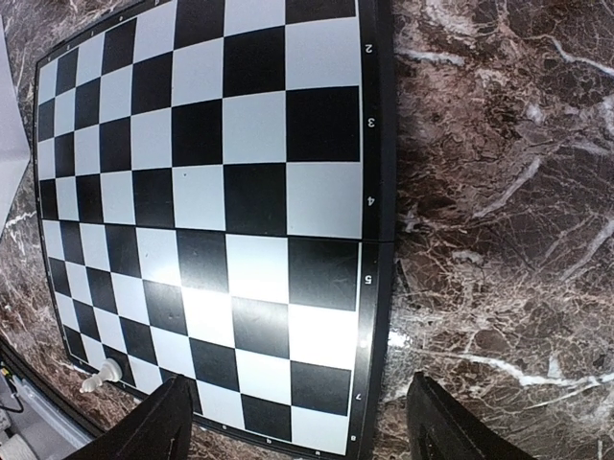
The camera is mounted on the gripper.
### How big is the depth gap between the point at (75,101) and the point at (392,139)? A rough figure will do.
Looks like 0.05 metres.

